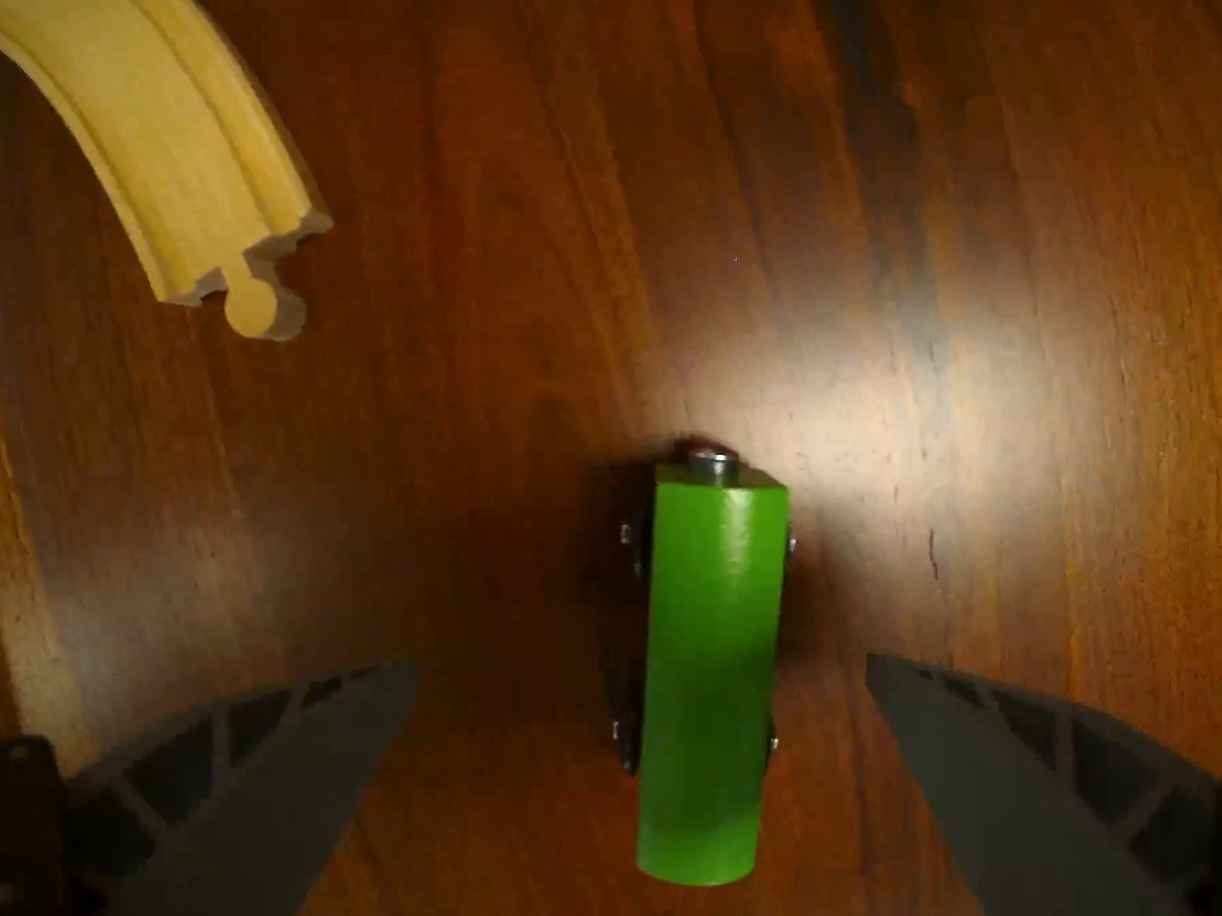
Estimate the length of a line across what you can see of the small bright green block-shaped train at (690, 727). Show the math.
Real size: about 7.8 cm
Edges: (678, 884), (713, 443)
Size in pixels = sqrt((713 - 678)^2 + (884 - 443)^2) = 442 px
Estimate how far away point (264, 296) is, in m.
0.124
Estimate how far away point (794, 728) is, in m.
0.146
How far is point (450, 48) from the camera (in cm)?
12.7
